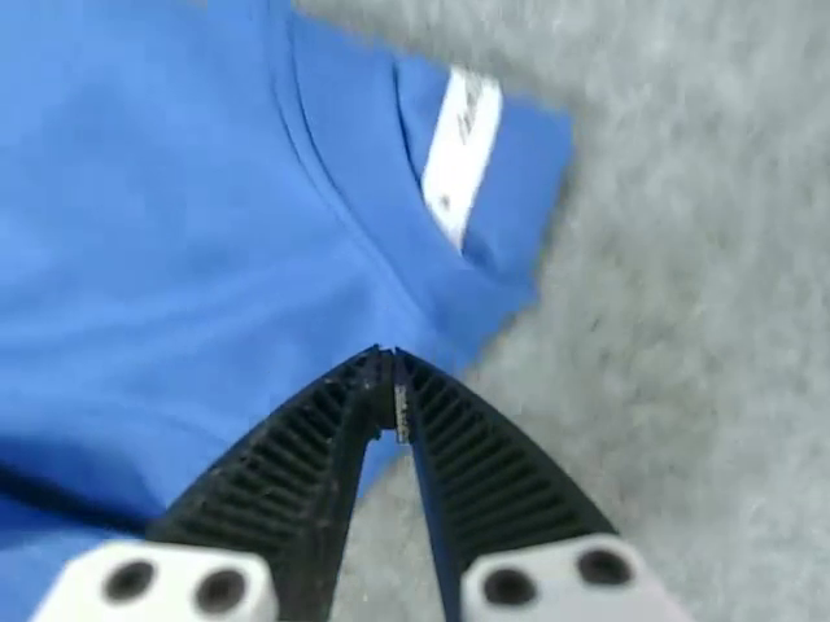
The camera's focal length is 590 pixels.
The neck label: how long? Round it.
3 centimeters
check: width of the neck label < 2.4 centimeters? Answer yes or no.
yes
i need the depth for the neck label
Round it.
14 centimeters
